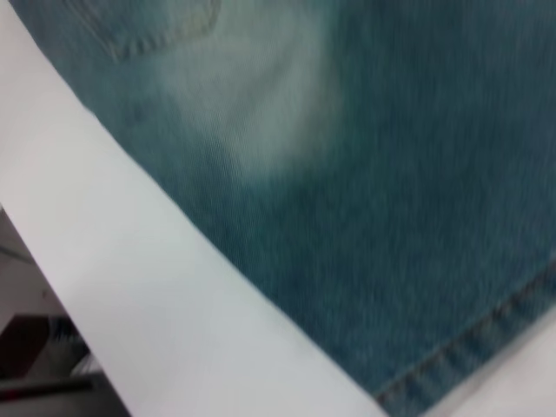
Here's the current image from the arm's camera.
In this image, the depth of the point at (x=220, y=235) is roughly 28.0 centimetres.
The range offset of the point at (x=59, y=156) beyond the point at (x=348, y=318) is 9.0 centimetres.
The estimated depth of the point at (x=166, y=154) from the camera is 30.4 centimetres.
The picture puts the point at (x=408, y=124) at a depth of 25.6 centimetres.
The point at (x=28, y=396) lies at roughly 58.6 centimetres from the camera.
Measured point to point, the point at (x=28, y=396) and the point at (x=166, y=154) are 42.7 centimetres apart.
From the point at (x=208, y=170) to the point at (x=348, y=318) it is 11.2 centimetres.
